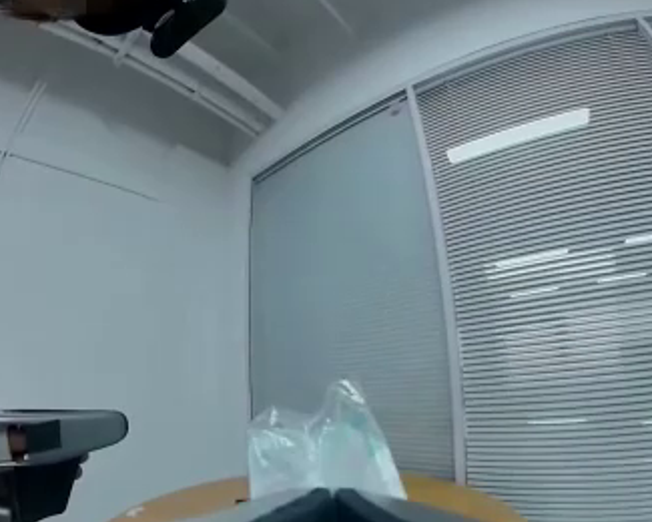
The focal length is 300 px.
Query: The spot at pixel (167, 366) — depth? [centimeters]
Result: That's 137.9 centimeters.
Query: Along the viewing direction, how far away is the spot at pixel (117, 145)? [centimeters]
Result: It's roughly 161.6 centimeters from the lens.
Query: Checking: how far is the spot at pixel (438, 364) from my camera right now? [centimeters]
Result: I'd estimate 97.8 centimeters.
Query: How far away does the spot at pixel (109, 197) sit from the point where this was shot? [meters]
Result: That's 1.482 meters.
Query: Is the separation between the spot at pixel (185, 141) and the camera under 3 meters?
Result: yes
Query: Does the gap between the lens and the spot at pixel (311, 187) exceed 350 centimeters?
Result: no
